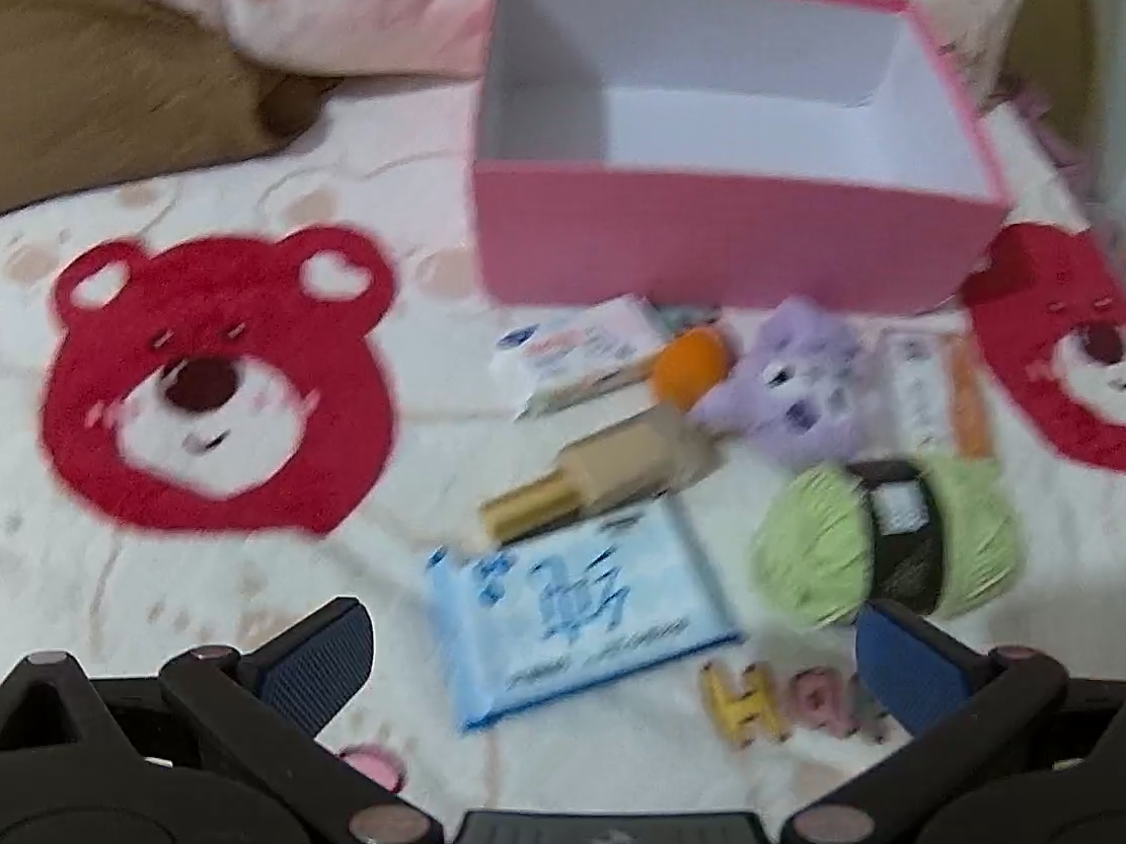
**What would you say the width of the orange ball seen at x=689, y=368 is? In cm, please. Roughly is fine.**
3 cm.

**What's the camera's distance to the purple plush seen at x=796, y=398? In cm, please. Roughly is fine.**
39 cm.

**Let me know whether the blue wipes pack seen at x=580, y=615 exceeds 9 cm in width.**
No.

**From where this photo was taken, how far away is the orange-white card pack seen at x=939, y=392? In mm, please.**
416 mm.

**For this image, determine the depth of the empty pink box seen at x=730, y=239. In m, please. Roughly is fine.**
0.38 m.

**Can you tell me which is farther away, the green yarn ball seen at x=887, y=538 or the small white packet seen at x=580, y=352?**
The small white packet.

